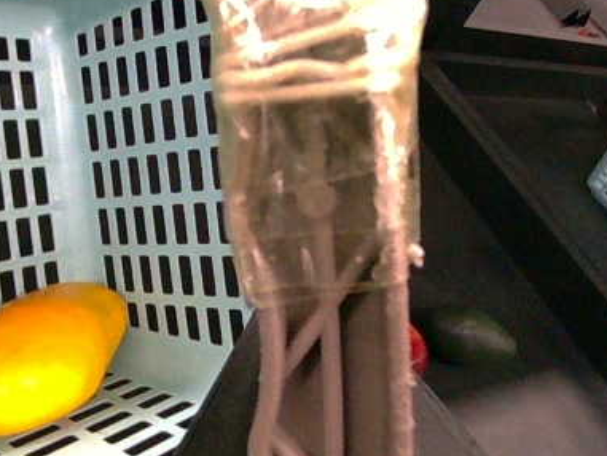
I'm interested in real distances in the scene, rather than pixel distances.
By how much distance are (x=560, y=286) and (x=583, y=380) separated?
124 millimetres

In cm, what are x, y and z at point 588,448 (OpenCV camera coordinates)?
(29.8, 23.1, 70.3)

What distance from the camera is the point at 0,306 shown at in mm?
323

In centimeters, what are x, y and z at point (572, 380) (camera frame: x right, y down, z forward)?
(30.7, 17.4, 76.3)

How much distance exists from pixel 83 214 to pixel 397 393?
312 mm

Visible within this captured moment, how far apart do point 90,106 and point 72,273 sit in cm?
9.4

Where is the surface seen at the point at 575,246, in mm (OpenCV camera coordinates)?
(347, 22, 846)

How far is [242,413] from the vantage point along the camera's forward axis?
0.077 meters

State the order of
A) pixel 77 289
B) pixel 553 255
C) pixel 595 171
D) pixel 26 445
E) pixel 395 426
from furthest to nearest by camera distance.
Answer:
1. pixel 595 171
2. pixel 553 255
3. pixel 77 289
4. pixel 26 445
5. pixel 395 426

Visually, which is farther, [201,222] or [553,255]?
[553,255]

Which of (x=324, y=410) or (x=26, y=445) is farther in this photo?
(x=26, y=445)

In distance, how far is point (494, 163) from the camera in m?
0.920

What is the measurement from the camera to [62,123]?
13.53 inches

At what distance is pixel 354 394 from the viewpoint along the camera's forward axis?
68 millimetres

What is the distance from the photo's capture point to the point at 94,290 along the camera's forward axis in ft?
1.140

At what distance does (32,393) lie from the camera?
29.1cm

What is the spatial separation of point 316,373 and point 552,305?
0.843 metres

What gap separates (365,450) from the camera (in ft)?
0.220

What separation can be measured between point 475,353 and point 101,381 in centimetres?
47.3

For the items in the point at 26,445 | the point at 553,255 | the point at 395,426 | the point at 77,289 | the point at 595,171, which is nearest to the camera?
the point at 395,426

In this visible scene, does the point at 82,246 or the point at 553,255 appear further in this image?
the point at 553,255

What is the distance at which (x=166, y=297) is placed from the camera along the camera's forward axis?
335 millimetres

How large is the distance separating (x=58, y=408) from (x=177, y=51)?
18.1 cm
